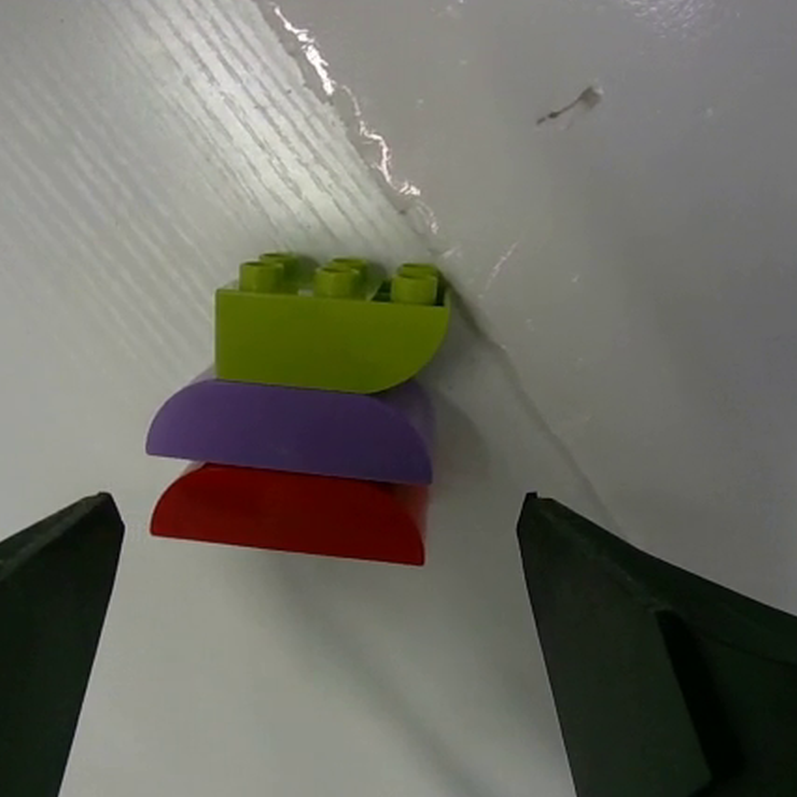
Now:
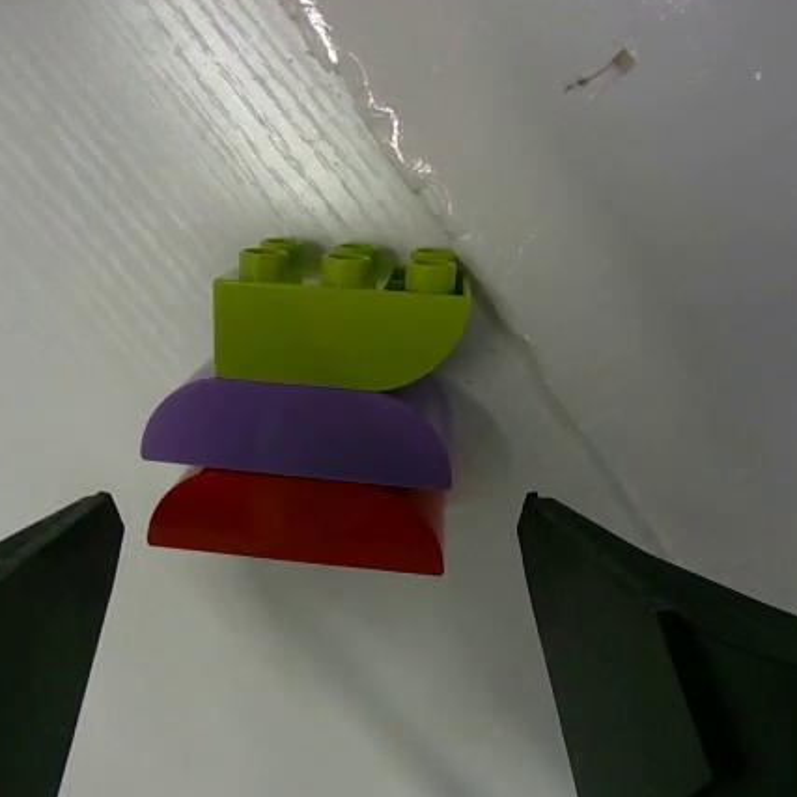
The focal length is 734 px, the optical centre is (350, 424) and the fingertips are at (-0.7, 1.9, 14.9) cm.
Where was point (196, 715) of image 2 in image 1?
[203, 703]
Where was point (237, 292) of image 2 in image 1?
[238, 301]
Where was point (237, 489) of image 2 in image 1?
[236, 483]
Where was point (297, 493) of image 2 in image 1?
[291, 487]
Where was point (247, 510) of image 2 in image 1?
[245, 503]
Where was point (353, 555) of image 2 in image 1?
[343, 546]
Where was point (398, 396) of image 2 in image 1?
[382, 398]
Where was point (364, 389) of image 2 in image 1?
[352, 391]
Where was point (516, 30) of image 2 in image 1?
[494, 68]
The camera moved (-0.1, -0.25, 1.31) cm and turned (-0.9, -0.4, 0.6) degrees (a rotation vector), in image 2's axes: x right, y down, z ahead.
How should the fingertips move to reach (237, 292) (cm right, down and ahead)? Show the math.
Same point in image 1: (238, 301)
Lens distortion: small
With the camera's turn undone = (238, 301) rotated by (0.9, 0.4, -0.6) degrees = (242, 290)
Disparity in x = 242 - 237 = 5 px, too small to triangulate
Depth by eye ≈ 13.7 cm
Right of the camera = (x - centre x) * depth / focal length = (237 - 350) * 13.7 / 734 = -2.1 cm
Down from the camera = (y - centre y) * depth / focal length = (292 - 424) * 13.7 / 734 = -2.5 cm
From the fingertips = (right, down, depth) - fingertips = (-2.1, -2.5, 13.7) - (-0.7, 1.9, 14.9) = (-1.4, -4.4, -1.2) cm
Would closing now pinch that exact spot? no
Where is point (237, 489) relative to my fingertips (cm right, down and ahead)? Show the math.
Same point in image 1: (236, 483)
Lens distortion: small
With the camera's turn undone = (236, 483) rotated by (0.9, 0.4, -0.6) degrees = (242, 473)
Disparity in y = 473 - 489 = -16 px
Pixels from centre = 473 - 424 = 49 px
Depth = (focal length * move down - pixels from centre * move ahead) / disparity = (734 * (-0.25) - 49 * 1.31) / (-16) = (-183.5 - 64.19) / (-16) = -247.69 / (-16) = 15.5 cm
Right of the camera = (x - centre x) * depth / focal length = (237 - 350) * 15.5 / 734 = -2.4 cm
Down from the camera = (y - centre y) * depth / focal length = (489 - 424) * 15.5 / 734 = 1.4 cm
From the fingertips = (right, down, depth) - fingertips = (-2.4, 1.4, 15.5) - (-0.7, 1.9, 14.9) = (-1.7, -0.5, 0.6) cm
Would closing now pinch that exact spot? maybe
